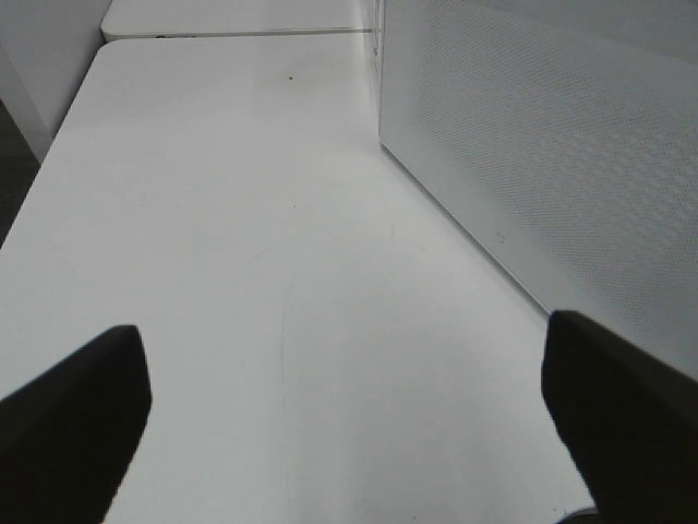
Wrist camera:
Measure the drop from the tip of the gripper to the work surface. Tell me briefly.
The tips are 9.6 in up.
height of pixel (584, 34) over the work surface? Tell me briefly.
Its height is 8.3 in.
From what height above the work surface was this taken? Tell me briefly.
The camera is at 14.0 in.
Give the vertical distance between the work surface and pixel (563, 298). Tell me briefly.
It's 1.4 in up.
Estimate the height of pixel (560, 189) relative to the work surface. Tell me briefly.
It's 4.5 in up.
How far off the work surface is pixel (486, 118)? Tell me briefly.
It's 4.8 in up.
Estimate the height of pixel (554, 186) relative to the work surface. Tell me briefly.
Its height is 4.5 in.
